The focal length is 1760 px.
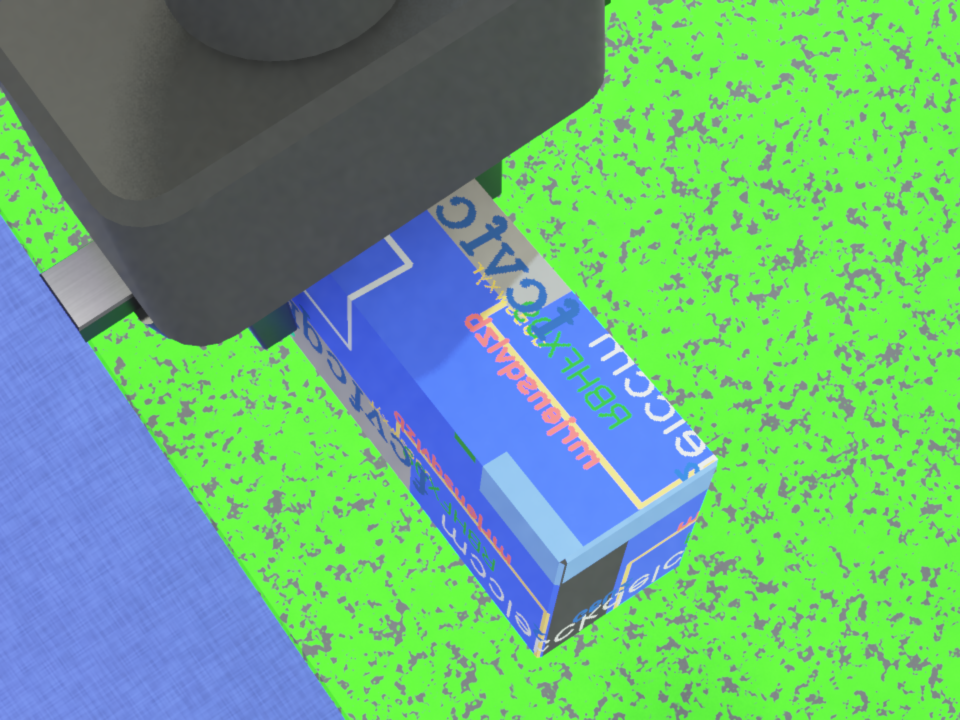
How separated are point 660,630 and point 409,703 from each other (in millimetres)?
107

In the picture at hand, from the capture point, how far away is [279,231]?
0.317 m

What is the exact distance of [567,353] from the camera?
0.360 m

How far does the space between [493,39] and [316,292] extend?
8.9 cm

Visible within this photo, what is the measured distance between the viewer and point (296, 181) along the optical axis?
1.010 feet

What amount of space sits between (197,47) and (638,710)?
0.479 m

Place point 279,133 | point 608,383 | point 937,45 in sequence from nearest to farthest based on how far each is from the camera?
1. point 279,133
2. point 608,383
3. point 937,45

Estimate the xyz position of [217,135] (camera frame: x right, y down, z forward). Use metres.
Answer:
(-0.044, -0.038, 0.297)

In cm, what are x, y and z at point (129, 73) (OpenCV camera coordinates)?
(-6.0, -4.9, 30.3)

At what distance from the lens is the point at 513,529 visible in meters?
0.349

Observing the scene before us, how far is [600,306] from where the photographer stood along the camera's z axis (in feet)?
2.352

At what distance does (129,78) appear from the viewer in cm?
30.3

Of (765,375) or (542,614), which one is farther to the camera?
(765,375)

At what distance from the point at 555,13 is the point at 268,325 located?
0.340ft

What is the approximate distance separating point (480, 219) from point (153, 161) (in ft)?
0.321

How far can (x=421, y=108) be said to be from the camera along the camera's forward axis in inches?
12.40

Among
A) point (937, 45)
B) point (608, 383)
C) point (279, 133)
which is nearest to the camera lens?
point (279, 133)

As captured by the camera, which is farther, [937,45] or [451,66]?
[937,45]

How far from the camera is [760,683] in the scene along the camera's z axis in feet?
2.378

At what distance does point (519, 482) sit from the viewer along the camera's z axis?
344mm

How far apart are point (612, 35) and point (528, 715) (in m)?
0.279

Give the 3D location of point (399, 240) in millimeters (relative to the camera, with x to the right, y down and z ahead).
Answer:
(-17, -25, 372)
